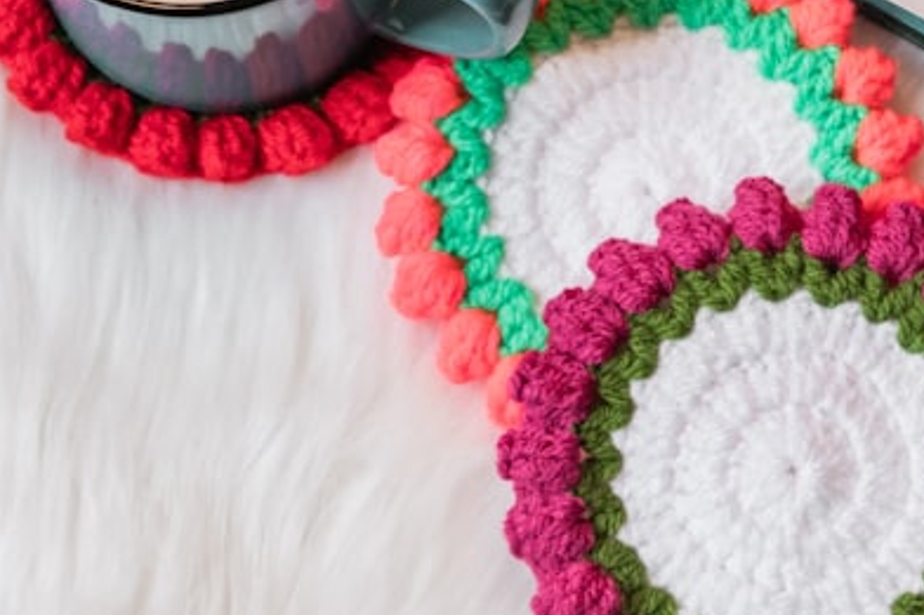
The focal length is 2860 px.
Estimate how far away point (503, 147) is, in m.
0.673
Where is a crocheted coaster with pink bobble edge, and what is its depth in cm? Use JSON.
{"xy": [781, 470], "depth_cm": 65.1}
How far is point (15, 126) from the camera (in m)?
0.682
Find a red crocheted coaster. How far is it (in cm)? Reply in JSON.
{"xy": [161, 123], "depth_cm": 66.7}
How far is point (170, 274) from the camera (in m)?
0.676
